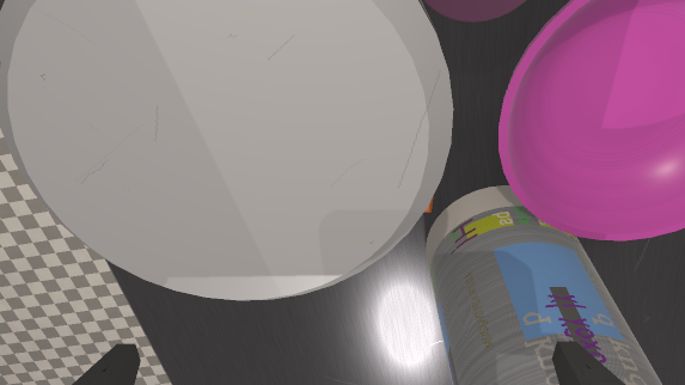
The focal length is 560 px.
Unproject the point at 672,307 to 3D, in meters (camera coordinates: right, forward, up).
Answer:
(0.155, 0.265, -0.054)

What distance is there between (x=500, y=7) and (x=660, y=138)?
101 mm

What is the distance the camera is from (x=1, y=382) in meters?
1.333

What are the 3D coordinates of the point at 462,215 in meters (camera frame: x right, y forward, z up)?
(0.047, 0.222, -0.009)

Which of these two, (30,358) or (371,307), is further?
(30,358)

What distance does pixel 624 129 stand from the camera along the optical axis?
20.9cm

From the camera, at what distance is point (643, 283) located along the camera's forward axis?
0.843 feet

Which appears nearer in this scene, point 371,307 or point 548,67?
point 548,67

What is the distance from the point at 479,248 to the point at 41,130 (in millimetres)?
157

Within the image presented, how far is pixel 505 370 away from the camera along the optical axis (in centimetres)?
16.0

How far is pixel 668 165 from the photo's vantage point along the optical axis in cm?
21.1

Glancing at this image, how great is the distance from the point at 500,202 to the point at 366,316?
3.51 inches

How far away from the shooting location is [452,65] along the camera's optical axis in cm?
19.9

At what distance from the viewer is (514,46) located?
19.6cm

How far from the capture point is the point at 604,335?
16.2cm
